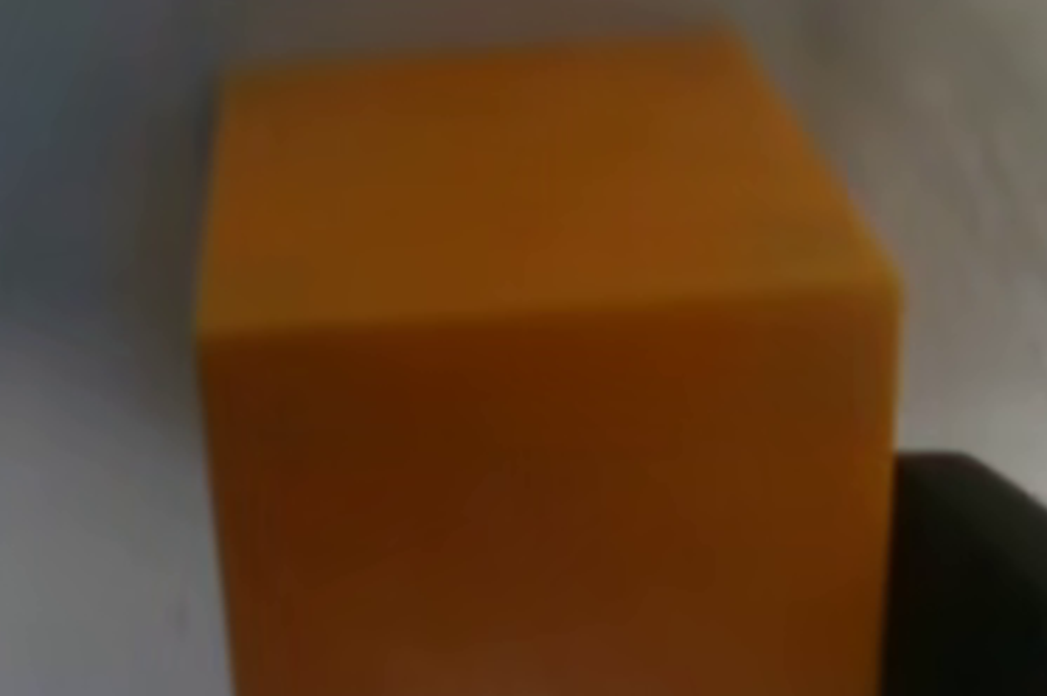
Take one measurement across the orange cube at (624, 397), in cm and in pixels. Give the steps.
Physical size: about 4.1 cm
Opposite edges: (206, 397), (894, 397)
Size in pixels = 894 - 206 = 688 px
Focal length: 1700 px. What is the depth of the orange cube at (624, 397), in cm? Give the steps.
Distance from the camera = focal length * physical size / size in pixels = 1700 * 4.1 / 688 = 10.1 cm
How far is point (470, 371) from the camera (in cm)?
10.1
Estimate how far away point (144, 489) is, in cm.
15.1
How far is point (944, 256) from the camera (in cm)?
14.3
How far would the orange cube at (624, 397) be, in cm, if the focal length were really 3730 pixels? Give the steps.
Distance from the camera = focal length * physical size / size in pixels = 3730 * 4.1 / 688 = 22.2 cm
